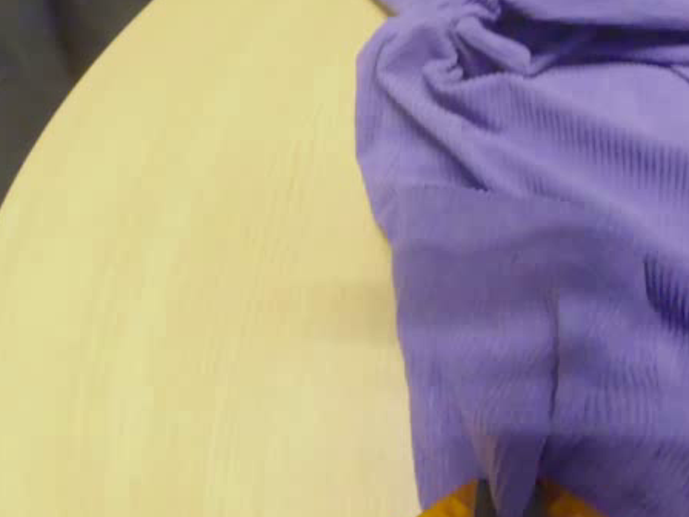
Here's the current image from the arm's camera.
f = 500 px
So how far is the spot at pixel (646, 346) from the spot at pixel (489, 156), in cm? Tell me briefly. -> Straight line: 10.4 centimetres.
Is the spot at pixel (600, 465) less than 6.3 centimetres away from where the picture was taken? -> no
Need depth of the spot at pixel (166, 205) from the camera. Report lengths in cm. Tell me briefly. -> 27.0 centimetres, roughly.
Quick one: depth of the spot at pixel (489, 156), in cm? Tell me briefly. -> Around 18.6 centimetres.
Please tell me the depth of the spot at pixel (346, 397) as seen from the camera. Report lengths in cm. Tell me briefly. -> The depth is 17.7 centimetres.
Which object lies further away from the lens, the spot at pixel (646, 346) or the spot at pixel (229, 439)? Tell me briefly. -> The more distant is the spot at pixel (229, 439).
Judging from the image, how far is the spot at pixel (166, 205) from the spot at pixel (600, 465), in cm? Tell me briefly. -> roughly 25.5 centimetres
